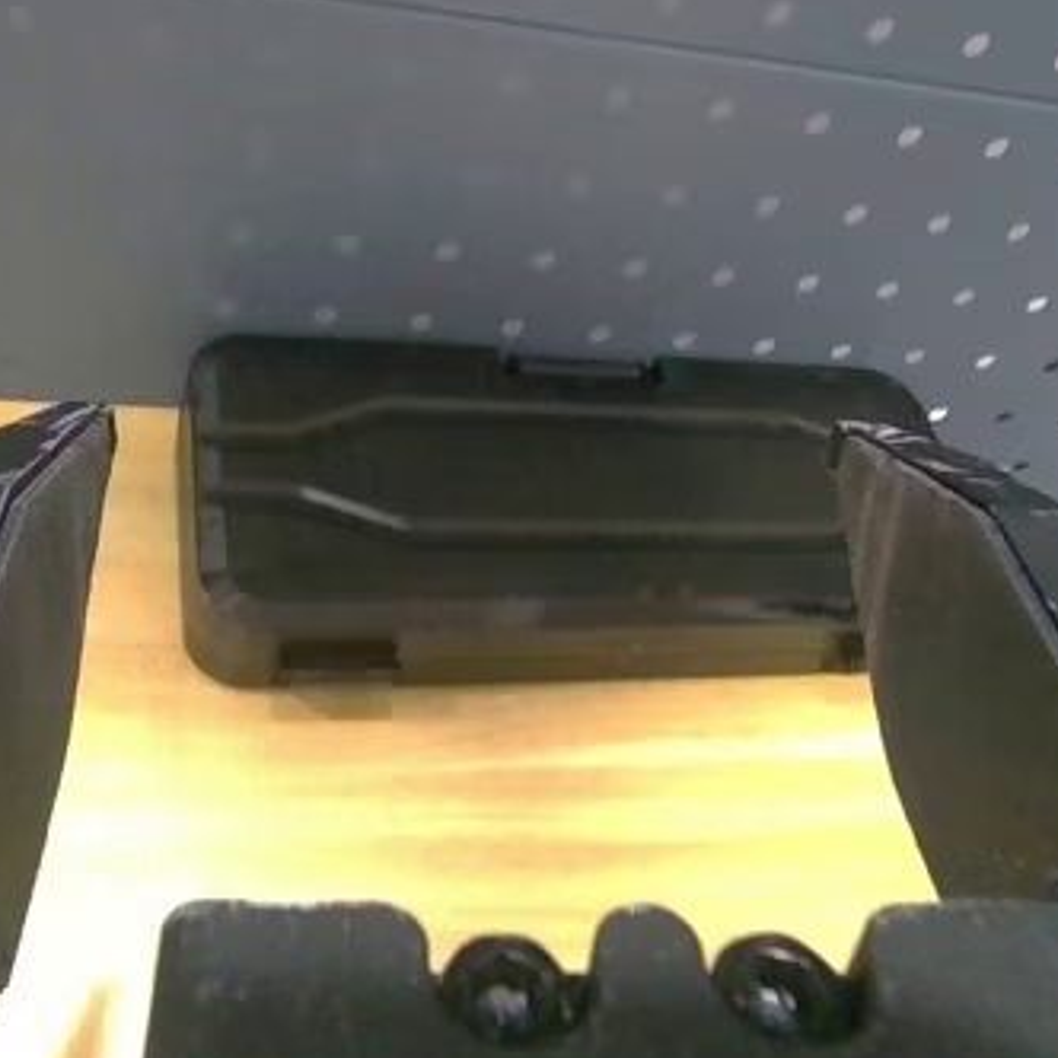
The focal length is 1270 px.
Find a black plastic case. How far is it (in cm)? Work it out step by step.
Pixel: (533, 511)
Endpoints: (554, 358), (554, 677)
Size in the image = 677 - 358 = 319 px
Actual size ≈ 7.7 cm
Distance from the camera = focal length × actual size / size in the image = 1270 × 7.7 / 319 = 30.7 cm
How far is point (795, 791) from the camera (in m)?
0.289
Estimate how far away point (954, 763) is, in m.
0.099
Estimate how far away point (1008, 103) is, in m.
0.287
